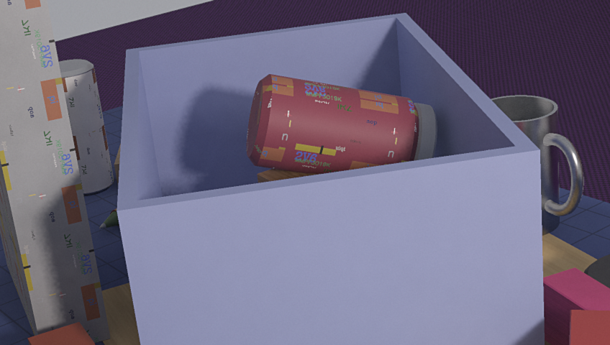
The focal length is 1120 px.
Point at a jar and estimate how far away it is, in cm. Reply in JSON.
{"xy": [334, 127], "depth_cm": 85.1}
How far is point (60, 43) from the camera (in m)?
5.38
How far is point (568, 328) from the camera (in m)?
0.77
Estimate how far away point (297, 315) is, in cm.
70.4
